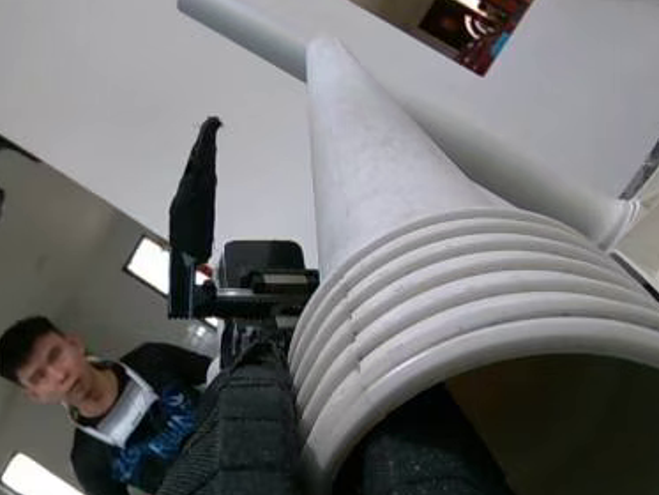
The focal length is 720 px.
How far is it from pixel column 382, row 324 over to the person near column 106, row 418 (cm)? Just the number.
159.4
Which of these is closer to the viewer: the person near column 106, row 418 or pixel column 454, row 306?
pixel column 454, row 306
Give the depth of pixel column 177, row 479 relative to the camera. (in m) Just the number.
0.068
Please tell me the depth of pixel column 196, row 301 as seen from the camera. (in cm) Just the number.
26.7
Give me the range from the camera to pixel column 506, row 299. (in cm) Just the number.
7.1
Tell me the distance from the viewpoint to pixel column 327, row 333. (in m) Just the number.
0.083
